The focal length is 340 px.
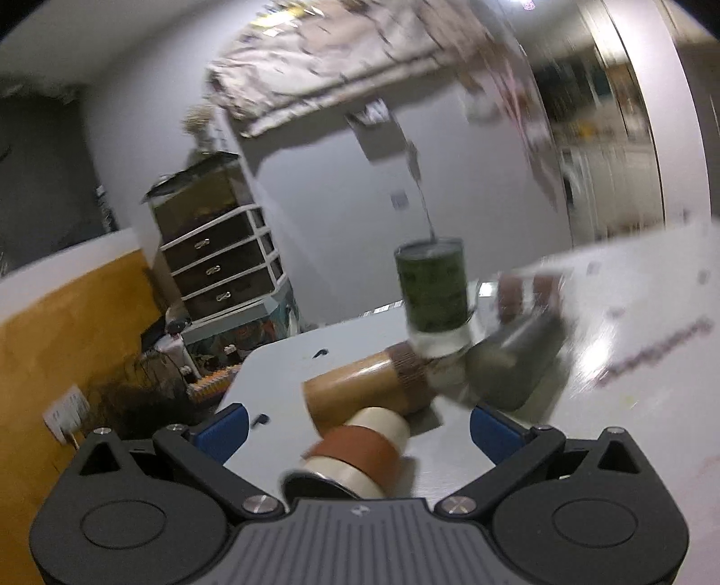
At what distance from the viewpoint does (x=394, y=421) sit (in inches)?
11.01

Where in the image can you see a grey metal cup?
(518, 365)

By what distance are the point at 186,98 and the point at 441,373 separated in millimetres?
1281

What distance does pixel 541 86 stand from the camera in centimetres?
230.5

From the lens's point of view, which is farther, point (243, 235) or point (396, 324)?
point (243, 235)

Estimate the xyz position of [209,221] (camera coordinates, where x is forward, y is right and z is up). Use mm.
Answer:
(937, -463, 335)

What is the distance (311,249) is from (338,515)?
46.42 inches

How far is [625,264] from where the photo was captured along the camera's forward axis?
0.46m

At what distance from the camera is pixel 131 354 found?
95.4 cm

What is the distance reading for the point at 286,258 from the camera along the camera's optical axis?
119.2cm

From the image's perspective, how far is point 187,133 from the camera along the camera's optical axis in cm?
96.5

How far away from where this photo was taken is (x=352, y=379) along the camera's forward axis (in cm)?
32.5

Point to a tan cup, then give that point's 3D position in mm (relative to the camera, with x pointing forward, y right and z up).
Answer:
(360,394), at (315, 2, -62)

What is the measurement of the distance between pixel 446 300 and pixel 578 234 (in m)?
2.98

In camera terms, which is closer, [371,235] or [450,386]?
[450,386]

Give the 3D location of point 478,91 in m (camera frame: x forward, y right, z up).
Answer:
(0.905, 0.422, 0.834)

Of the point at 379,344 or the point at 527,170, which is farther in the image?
the point at 527,170

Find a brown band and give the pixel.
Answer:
[360, 446]

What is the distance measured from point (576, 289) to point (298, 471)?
1.604 ft

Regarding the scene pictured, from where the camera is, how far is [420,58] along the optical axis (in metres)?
0.84
